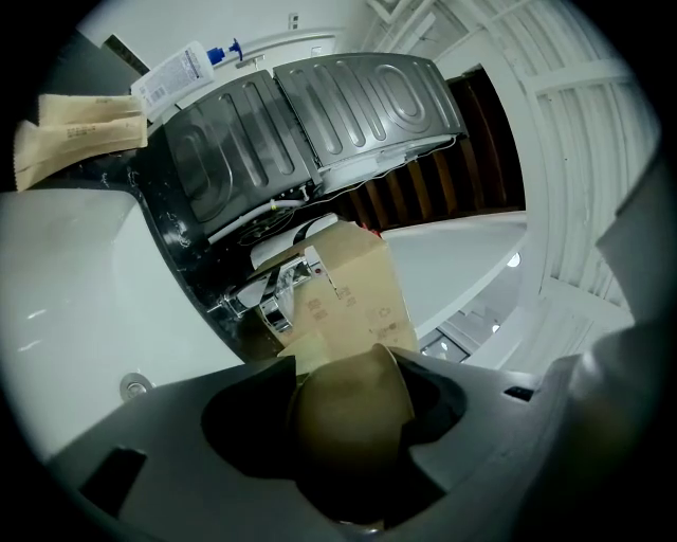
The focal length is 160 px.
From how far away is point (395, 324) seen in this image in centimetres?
41.1

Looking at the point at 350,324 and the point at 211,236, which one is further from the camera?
the point at 211,236

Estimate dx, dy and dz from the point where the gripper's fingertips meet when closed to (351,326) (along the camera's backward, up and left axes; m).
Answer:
(-0.276, -0.091, -0.025)

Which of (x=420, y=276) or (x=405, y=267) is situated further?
(x=405, y=267)

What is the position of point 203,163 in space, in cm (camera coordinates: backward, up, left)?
(-37.6, 35.1, 44.7)

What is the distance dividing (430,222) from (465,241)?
584 millimetres

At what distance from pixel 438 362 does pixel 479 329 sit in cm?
502.2

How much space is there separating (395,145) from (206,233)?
770 mm

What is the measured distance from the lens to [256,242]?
114.7 cm

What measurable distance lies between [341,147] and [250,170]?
31.2 cm

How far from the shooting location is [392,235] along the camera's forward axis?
2.069 metres

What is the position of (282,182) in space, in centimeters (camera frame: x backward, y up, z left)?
(-46.5, 28.1, 17.9)

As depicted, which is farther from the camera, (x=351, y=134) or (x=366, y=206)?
(x=366, y=206)

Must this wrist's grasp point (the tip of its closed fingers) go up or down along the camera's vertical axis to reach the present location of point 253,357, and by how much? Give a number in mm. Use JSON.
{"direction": "down", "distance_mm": 93}

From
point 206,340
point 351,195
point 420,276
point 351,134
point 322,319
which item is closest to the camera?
point 206,340

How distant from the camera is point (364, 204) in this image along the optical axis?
2.078m

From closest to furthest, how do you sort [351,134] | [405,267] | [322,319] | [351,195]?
1. [322,319]
2. [351,134]
3. [405,267]
4. [351,195]

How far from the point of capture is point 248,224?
0.531 m

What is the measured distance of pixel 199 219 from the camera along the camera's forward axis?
0.431 m

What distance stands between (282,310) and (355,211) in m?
2.149

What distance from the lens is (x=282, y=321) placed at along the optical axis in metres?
0.144

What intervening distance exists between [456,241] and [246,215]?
1583mm

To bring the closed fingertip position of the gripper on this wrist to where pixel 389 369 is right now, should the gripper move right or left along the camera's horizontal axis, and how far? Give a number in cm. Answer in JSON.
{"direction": "right", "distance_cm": 2.1}

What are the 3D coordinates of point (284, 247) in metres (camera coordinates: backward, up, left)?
(-1.122, 0.160, 0.396)

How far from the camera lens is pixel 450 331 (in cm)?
400.2

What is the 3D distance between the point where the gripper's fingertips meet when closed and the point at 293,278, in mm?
162

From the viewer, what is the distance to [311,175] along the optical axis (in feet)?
1.569
